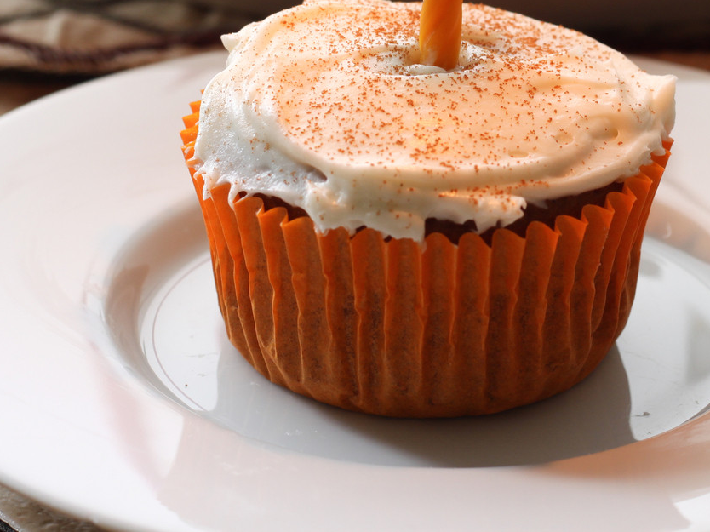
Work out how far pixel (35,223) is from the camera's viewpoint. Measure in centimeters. It's 31.0 cm away.
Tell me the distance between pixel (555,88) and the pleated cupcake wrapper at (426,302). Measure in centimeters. 3.5 cm or so.
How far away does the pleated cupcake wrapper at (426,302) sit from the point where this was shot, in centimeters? The camera is 28.9 cm from the pleated cupcake wrapper at (426,302).
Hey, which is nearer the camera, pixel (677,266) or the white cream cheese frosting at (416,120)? Going with the white cream cheese frosting at (416,120).
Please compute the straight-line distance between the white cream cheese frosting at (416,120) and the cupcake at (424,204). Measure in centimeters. About 1.3 cm apart.
